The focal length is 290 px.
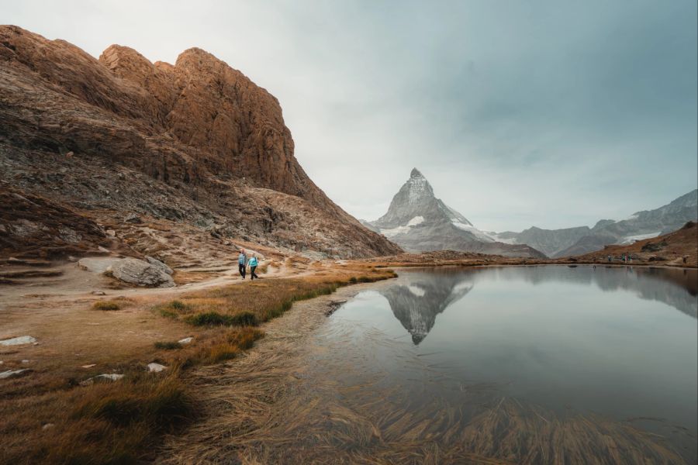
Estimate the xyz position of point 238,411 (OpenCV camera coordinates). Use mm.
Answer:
(-2221, 3593, 5824)

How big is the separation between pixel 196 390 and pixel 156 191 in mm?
69547

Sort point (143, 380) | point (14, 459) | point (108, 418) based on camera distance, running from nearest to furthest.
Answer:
point (14, 459) → point (108, 418) → point (143, 380)

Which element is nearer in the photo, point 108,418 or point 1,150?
point 108,418

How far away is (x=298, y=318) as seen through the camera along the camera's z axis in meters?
14.7

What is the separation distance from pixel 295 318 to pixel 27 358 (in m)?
9.56

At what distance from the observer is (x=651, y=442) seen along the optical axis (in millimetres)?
5227

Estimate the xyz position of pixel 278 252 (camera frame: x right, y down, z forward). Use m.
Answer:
(-15.67, 4.41, 64.69)

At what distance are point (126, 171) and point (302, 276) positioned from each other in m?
52.7

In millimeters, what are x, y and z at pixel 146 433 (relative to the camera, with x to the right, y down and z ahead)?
(-3067, 3044, 4383)

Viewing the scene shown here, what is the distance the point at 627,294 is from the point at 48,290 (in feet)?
134

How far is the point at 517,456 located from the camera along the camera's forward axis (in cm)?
477

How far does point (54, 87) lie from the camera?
72.8 meters

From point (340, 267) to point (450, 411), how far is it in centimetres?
5048

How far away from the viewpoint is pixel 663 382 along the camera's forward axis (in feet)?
25.8

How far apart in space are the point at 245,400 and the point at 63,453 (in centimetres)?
327

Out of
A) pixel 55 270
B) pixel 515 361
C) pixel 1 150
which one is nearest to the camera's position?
pixel 515 361

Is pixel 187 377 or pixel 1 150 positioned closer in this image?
pixel 187 377

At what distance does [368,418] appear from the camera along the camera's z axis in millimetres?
5723

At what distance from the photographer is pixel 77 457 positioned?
339cm

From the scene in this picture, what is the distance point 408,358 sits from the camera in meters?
9.30

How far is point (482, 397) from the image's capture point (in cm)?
677

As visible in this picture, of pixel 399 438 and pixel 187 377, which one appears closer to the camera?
pixel 399 438
